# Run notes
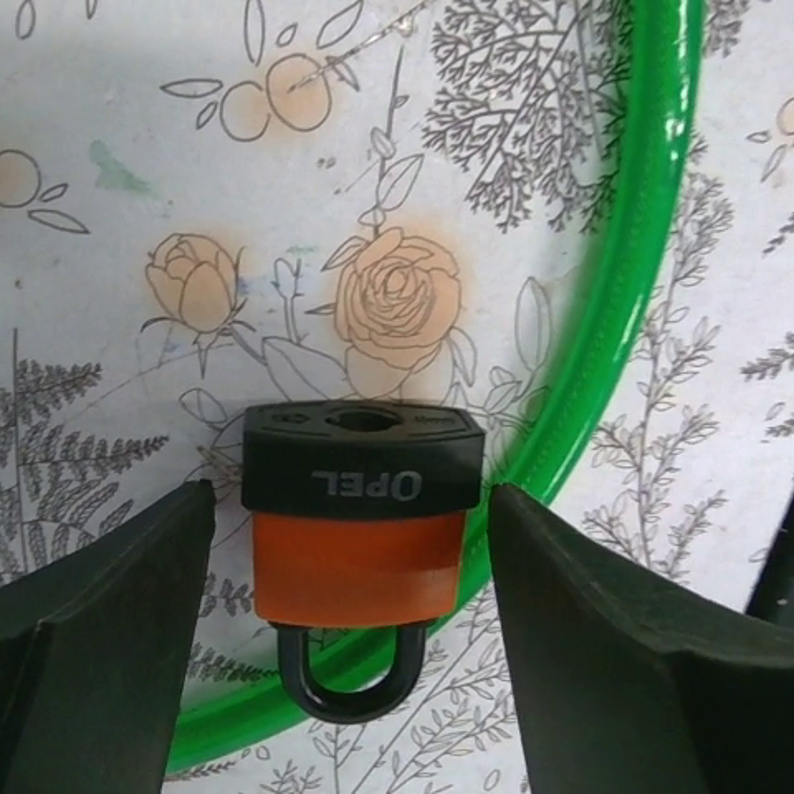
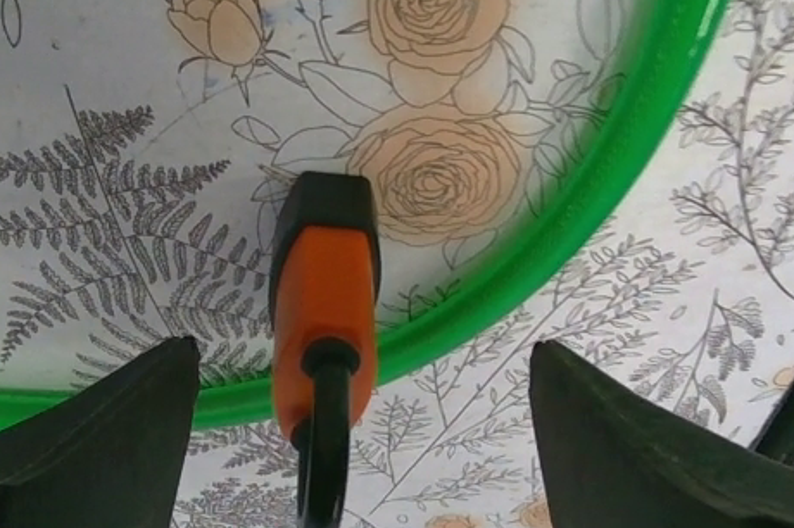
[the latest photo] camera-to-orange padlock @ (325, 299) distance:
14 centimetres.
